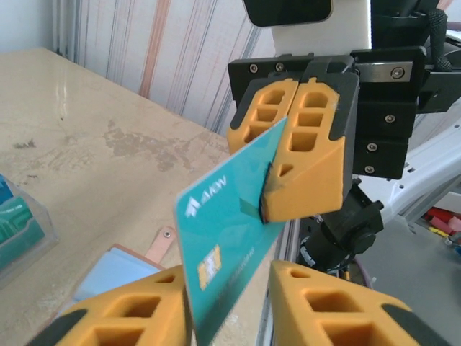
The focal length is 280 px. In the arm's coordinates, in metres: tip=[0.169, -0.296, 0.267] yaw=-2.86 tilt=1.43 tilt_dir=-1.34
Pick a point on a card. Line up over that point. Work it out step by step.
Card: at (223, 238)
Spot straight below the gripper: (230, 273)
Offset right in the picture ≈ -0.008 m
Offset up in the picture ≈ -0.001 m
Picture right, in the arm's axes = (cos(yaw), sin(yaw)) = (cos(-2.86), sin(-2.86)) = (-0.961, -0.278)
Picture up, in the arm's axes = (-sin(yaw), cos(yaw)) = (0.278, -0.961)
Move = offset right × picture right + offset up × picture up = -0.008 × (-0.961, -0.278) + (-0.001) × (0.278, -0.961) = (0.007, 0.003) m
New position = tip + move = (0.169, -0.296) + (0.007, 0.003) = (0.176, -0.293) m
Distance to move = √(0.007² + 0.003²) = 0.008 m
Already lined up (within 0.02 m)? 0.008 < 0.02, so yes
